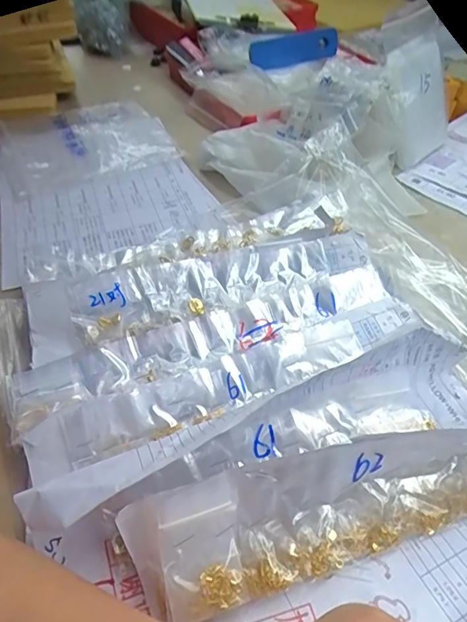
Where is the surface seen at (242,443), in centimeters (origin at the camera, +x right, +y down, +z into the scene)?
(0.5, 8.0, 27.7)

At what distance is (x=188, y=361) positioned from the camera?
34.1 centimetres

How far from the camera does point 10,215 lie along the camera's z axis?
47.8cm

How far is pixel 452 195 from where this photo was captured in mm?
516

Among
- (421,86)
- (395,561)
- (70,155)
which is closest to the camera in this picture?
(395,561)

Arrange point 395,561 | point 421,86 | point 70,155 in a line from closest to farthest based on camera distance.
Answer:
point 395,561
point 421,86
point 70,155

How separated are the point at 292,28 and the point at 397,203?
43.1 centimetres

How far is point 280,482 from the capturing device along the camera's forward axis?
249 mm

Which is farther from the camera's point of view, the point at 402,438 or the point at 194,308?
the point at 194,308

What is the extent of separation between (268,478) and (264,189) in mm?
300

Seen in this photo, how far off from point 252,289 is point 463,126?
1.433 feet

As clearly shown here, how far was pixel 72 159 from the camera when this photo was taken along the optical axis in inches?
22.25

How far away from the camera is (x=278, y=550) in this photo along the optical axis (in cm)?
24.8

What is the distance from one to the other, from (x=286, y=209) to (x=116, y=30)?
604 mm

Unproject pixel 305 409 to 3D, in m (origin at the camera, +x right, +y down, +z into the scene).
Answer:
(0.046, 0.063, 0.292)

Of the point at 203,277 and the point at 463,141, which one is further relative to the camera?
the point at 463,141

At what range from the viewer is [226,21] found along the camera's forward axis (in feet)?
2.314

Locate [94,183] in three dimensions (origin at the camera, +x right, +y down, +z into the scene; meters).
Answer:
(-0.159, -0.146, 0.526)

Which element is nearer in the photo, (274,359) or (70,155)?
(274,359)

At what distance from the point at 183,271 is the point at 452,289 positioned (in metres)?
0.232

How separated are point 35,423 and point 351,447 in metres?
0.195

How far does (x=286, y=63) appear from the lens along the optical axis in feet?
2.166

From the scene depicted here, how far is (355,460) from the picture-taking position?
0.254 m
